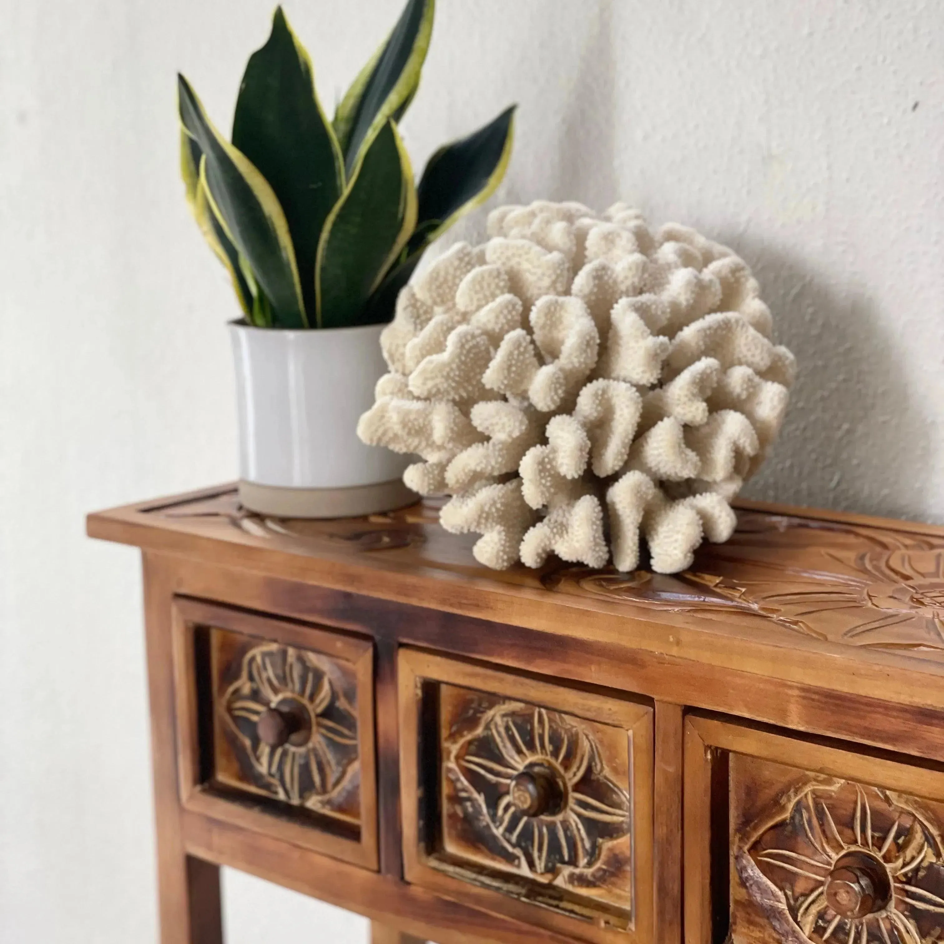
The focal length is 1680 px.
distance camera the white coral sculpture located at 581,386
(A) 51.0 inches
(B) 71.7 inches
(C) 25.8 inches
(D) 36.3 inches
D
How far does the camera sit from the white ceramic planter located at 311,424?
(A) 10.8 inches
(B) 21.0 inches
(C) 40.8 inches
C
Depth reading at the wooden drawer located at 277,727?
(A) 72.1 inches
(B) 20.8 inches
(C) 38.8 inches
C
Where along the depth axis is the snake plant leaf located at 289,140, counting from the camera?
(A) 39.4 inches
(B) 27.2 inches
(C) 18.8 inches
(D) 12.9 inches
A
